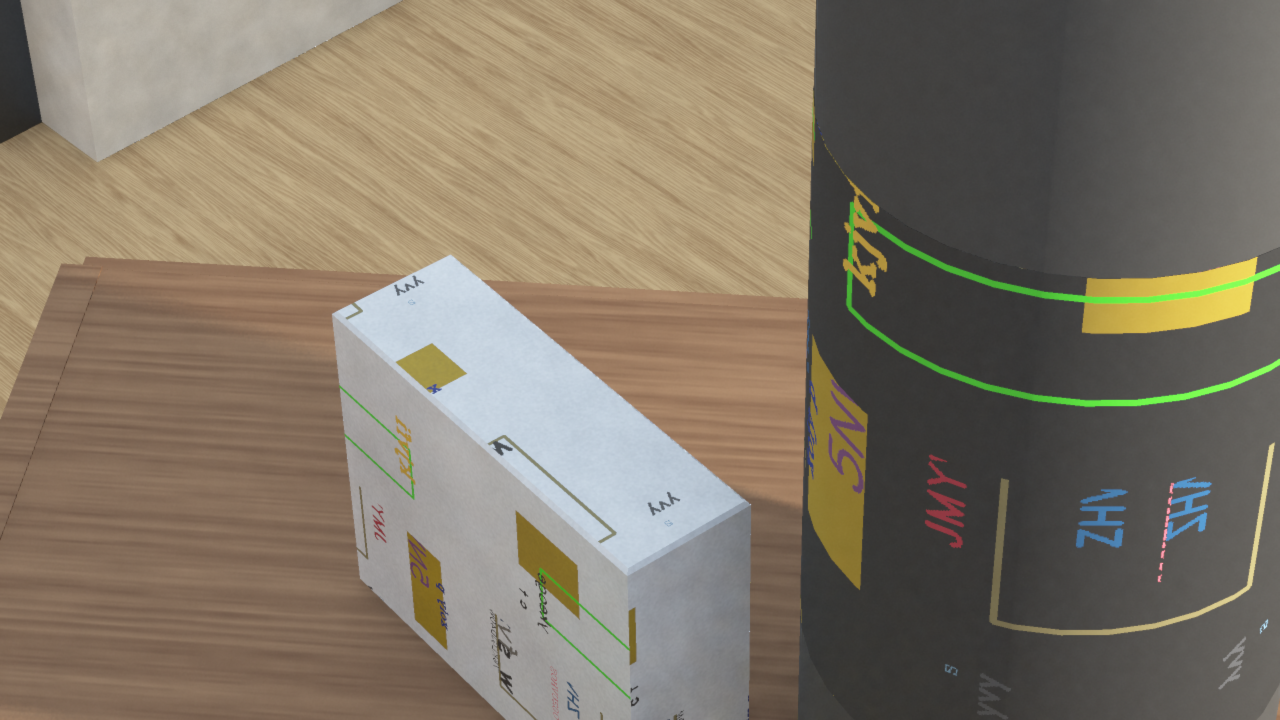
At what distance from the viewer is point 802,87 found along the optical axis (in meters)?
2.925

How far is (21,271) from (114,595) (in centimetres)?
215.8

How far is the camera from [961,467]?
0.490m

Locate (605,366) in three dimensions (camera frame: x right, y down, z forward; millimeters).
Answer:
(-8, 1, 679)

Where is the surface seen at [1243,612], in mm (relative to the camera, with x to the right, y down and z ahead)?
(100, 42, 518)

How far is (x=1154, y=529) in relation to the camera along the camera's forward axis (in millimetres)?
493

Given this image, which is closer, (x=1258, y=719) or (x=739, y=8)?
(x=1258, y=719)

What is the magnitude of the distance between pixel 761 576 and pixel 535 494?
96 millimetres

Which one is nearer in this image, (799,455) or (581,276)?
(799,455)

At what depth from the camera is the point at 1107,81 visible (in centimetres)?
43.5

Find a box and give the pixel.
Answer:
[536, 514]

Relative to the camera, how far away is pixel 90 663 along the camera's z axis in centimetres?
61.5

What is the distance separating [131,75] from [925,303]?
2419 millimetres

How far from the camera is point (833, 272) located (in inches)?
19.44

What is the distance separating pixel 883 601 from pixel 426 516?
0.106 m

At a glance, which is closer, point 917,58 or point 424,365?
point 917,58

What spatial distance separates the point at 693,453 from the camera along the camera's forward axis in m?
0.658

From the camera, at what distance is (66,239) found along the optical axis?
9.095 feet
